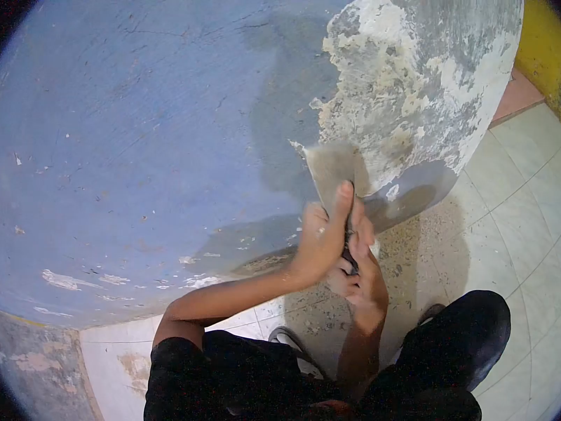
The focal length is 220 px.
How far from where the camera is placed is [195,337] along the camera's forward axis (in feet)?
0.961

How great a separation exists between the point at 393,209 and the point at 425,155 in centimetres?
20.4

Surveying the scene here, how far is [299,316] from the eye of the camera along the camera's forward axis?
63.4cm

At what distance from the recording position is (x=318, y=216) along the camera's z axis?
0.243 metres

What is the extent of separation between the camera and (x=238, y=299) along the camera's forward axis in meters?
0.281

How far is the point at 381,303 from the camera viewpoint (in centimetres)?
27.5

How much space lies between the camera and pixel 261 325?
0.666 meters

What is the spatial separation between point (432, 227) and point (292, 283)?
0.585m

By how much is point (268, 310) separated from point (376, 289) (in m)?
0.510

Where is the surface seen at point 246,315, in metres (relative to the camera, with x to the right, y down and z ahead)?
(-0.127, 0.376, 0.703)

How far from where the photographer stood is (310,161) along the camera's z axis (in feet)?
0.741

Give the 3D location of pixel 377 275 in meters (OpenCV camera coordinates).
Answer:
(0.127, 0.085, 0.254)

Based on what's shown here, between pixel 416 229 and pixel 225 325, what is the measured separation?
0.749 metres

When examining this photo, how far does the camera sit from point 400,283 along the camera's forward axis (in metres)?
0.562

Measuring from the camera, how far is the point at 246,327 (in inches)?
26.57

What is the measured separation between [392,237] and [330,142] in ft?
1.737

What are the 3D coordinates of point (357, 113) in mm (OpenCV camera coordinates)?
(76, -98, 191)

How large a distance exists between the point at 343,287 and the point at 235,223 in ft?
0.596
